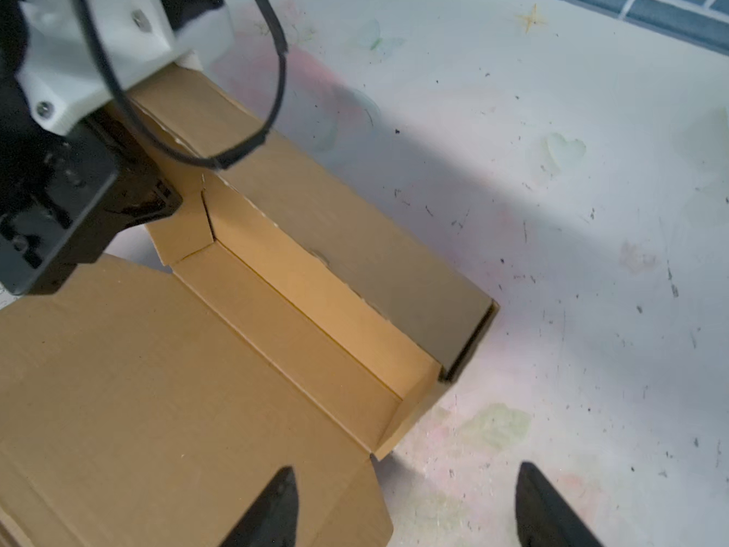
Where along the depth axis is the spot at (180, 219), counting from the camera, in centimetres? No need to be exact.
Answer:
26 centimetres
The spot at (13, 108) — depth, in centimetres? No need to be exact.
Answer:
14 centimetres
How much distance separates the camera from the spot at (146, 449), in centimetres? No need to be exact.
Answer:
22 centimetres
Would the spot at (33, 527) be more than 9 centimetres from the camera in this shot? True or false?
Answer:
True
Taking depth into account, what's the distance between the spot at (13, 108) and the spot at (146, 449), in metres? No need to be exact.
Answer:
0.16 metres
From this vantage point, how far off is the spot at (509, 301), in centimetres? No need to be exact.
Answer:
27 centimetres
